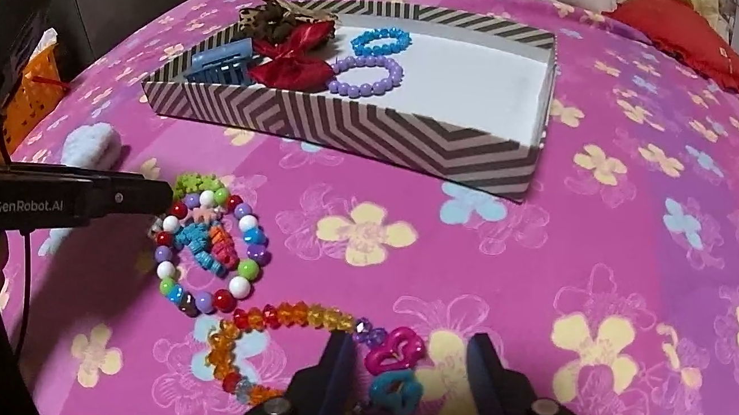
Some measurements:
Camera distance of the red bow @ column 291, row 71? Round it. Don't use digits. twenty-four centimetres
What's the camera depth reading for the striped box @ column 470, row 157? Round it. Don't use digits. seventeen centimetres
The length of the pink charm @ column 401, row 351 is what? Round it. Don't use digits. two centimetres
What distance is the pink charm @ column 401, row 351 from the camera at? Round it. Don't use digits. thirteen centimetres
